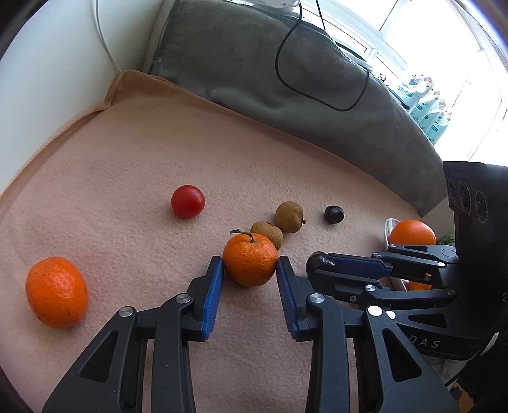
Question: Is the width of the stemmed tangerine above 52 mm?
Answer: No.

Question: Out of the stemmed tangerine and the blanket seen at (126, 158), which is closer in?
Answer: The stemmed tangerine is nearer the lens.

